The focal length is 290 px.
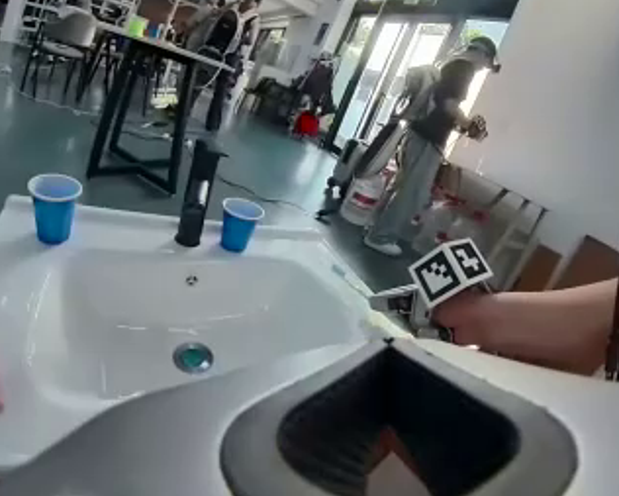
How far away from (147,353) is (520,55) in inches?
119.35

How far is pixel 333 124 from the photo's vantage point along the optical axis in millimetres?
4273

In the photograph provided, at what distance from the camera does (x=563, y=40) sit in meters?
1.44

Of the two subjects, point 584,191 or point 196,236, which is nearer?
point 196,236

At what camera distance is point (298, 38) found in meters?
4.85

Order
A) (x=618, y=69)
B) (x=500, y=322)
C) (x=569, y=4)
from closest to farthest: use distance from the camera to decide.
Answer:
(x=500, y=322)
(x=618, y=69)
(x=569, y=4)

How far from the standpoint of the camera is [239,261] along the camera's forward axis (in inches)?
20.94

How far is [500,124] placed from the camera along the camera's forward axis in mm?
2004

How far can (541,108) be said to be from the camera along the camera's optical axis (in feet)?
5.56

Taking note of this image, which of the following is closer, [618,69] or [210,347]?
[210,347]

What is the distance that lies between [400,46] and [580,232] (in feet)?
10.94

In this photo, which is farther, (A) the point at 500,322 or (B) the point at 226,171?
(B) the point at 226,171

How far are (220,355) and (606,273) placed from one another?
91.04 inches

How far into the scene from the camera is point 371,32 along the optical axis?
3745 mm

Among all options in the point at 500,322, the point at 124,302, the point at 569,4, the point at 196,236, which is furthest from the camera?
the point at 569,4

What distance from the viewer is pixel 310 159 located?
351.7cm

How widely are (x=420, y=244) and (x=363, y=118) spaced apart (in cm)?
248.4

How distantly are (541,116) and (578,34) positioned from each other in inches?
32.23

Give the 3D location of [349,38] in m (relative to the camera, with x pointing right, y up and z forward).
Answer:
(0.516, 3.507, 4.197)

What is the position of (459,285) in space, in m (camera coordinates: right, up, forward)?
(0.180, -0.051, 0.333)

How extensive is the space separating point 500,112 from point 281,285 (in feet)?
8.24

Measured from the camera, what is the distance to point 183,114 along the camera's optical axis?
4.783 feet

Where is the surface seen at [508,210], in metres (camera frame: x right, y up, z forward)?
(1.341, 0.221, 1.703)
